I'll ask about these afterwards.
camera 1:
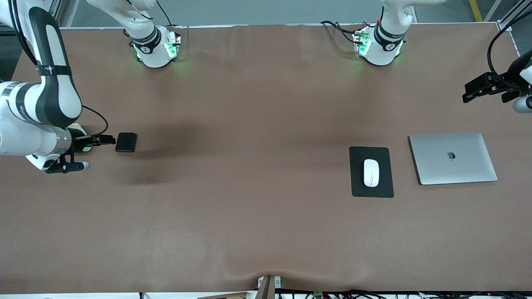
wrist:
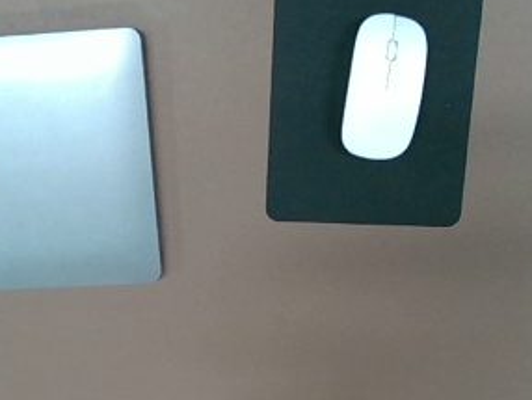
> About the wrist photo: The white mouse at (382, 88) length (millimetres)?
approximately 112 millimetres
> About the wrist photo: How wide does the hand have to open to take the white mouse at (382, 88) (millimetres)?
approximately 57 millimetres
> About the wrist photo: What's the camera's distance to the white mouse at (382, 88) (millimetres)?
approximately 554 millimetres
